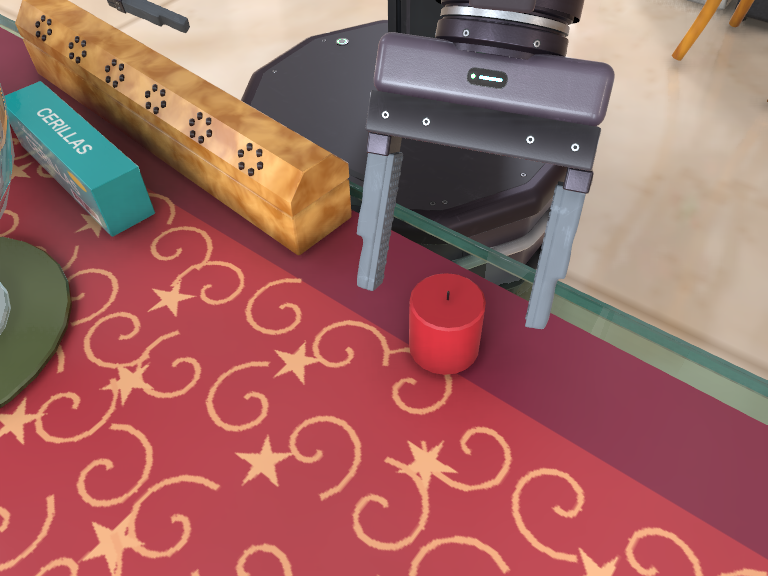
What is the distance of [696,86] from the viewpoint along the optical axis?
1463 mm

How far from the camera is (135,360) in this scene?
45.8 centimetres

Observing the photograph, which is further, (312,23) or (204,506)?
(312,23)

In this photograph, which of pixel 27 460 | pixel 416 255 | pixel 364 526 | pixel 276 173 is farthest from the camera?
pixel 416 255

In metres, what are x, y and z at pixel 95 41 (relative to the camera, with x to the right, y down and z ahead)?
(-0.257, -0.219, 0.598)

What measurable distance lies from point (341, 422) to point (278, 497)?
60mm

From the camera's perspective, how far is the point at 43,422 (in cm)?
42.8

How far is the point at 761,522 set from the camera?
37.8 cm

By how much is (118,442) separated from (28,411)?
0.224ft

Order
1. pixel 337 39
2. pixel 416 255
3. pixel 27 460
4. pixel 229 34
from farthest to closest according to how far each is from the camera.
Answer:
1. pixel 229 34
2. pixel 337 39
3. pixel 416 255
4. pixel 27 460

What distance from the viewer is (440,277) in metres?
0.44

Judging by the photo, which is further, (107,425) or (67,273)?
(67,273)

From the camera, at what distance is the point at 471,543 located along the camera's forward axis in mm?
373

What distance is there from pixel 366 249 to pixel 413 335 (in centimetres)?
9.3

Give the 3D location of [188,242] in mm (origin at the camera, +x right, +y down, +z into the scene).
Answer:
(-155, -36, 533)

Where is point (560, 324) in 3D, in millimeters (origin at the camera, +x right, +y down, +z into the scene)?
(124, 26, 472)

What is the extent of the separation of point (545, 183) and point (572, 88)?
0.58 metres

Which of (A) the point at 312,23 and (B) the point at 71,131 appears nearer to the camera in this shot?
(B) the point at 71,131

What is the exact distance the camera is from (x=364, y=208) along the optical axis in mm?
358

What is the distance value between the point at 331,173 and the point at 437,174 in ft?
1.32

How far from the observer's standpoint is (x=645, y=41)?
159.1cm

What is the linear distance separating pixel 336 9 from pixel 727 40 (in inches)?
37.44

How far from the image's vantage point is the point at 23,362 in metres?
0.45
